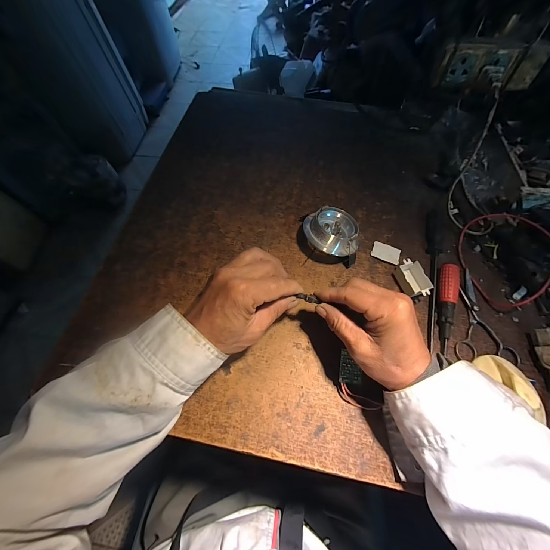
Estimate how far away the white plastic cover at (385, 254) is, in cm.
36.0
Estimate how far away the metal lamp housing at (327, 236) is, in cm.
35.2
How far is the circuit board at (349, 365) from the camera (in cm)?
27.7
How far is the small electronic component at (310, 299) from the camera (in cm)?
28.0
